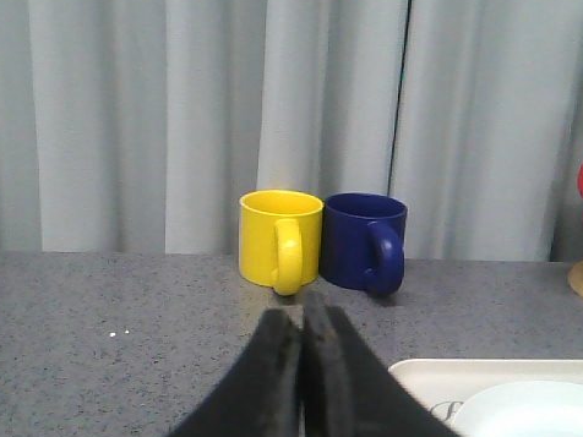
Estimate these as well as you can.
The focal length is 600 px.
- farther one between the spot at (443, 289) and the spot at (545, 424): spot at (443, 289)
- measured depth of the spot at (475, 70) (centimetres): 66
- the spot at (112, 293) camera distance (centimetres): 60
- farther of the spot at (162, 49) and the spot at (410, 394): spot at (162, 49)
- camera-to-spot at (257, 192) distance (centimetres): 67
